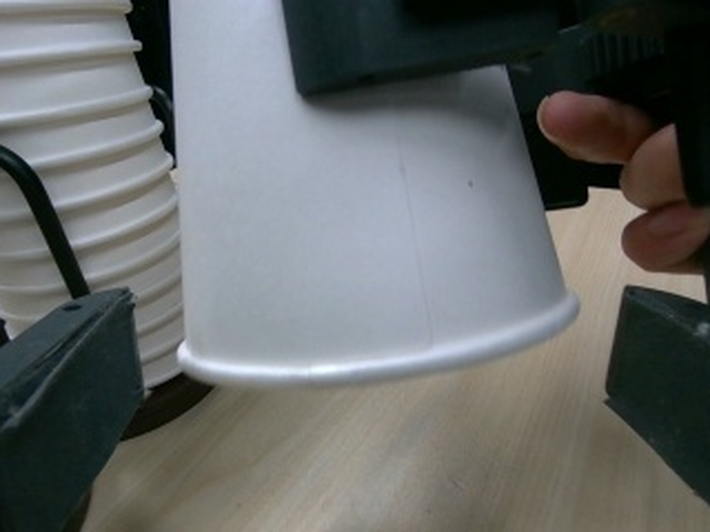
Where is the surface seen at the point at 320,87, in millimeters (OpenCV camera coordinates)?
(-5, -25, 67)

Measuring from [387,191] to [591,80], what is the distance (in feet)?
0.24

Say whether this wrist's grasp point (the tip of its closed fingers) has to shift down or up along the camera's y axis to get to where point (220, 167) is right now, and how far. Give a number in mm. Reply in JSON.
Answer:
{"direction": "up", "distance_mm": 24}

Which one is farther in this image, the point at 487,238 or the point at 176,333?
the point at 176,333

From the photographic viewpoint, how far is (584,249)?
0.999ft

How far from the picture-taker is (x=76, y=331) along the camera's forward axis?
77 millimetres

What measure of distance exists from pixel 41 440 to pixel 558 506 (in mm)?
155

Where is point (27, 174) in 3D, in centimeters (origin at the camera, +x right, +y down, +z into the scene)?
(-10.3, -2.9, 14.6)

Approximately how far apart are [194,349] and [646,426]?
0.08 meters

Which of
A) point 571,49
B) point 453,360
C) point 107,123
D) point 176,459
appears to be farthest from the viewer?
point 176,459

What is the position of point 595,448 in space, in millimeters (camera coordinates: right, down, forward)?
(87, 67, 178)

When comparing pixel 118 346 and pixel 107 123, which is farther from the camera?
pixel 107 123

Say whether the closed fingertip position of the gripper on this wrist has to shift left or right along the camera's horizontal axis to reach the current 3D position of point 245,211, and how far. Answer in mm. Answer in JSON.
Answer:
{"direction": "left", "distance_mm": 22}

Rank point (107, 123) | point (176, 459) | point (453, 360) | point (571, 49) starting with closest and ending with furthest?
point (453, 360) < point (571, 49) < point (107, 123) < point (176, 459)

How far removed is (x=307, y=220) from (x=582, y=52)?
0.09m

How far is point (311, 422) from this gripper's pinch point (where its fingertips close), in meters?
0.10

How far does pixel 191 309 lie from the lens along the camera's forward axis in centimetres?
8.7

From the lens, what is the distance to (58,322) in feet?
0.27

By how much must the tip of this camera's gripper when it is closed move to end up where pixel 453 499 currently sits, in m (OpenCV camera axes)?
(0.028, 0.072, 0.050)

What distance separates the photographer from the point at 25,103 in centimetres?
14.5

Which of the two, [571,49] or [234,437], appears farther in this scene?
[234,437]

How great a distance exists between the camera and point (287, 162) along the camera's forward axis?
7.2cm

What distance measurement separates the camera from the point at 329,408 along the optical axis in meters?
0.20

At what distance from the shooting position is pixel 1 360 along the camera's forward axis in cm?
7.0

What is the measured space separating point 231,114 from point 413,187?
0.102ft

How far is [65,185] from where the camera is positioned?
15.7cm

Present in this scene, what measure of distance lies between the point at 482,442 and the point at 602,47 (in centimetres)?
13.8
